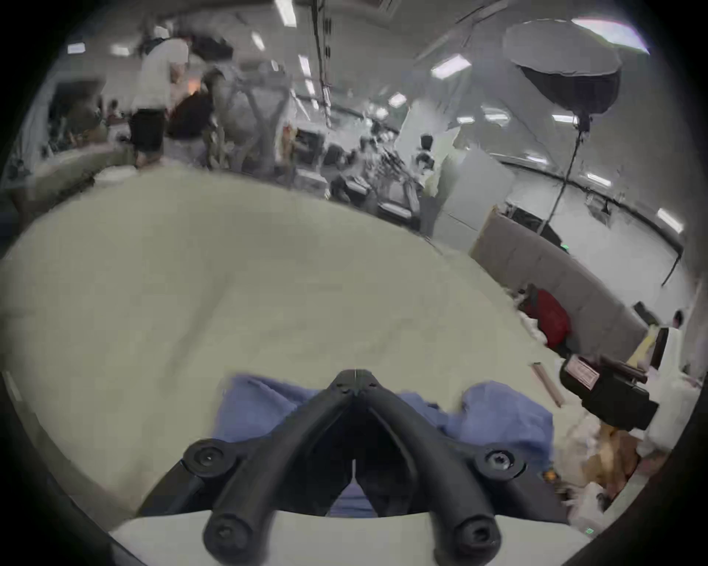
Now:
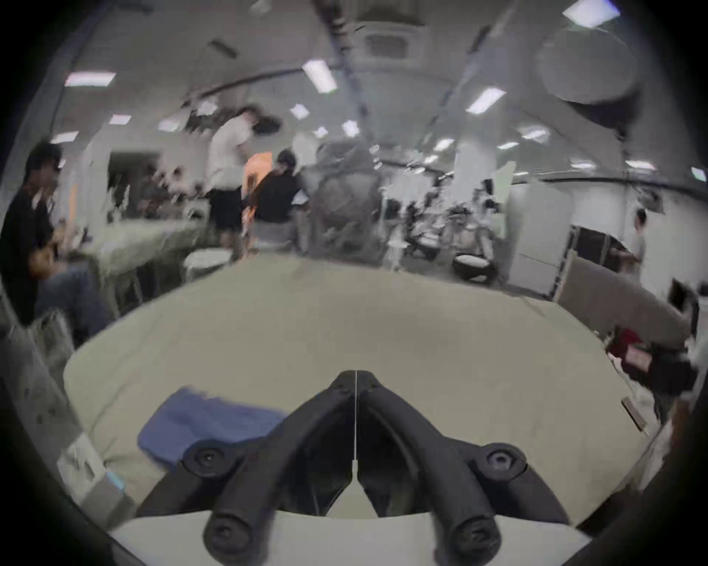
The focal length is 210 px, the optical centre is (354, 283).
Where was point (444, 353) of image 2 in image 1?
[281, 246]
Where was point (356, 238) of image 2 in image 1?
[258, 155]
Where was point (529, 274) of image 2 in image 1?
[453, 234]
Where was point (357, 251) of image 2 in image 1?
[258, 168]
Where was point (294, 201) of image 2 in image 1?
[210, 121]
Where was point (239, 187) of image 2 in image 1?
[164, 109]
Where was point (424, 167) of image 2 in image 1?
[374, 120]
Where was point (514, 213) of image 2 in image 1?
[449, 175]
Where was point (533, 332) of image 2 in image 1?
[420, 261]
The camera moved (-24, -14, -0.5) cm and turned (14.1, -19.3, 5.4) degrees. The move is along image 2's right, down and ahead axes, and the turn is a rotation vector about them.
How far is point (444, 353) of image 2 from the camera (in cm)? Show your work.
Match in image 1: (281, 246)
Lens distortion: too large to triangulate
Depth: about 49.9 cm
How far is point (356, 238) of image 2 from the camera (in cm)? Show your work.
Match in image 1: (258, 155)
Lens distortion: too large to triangulate
Depth: about 127.3 cm
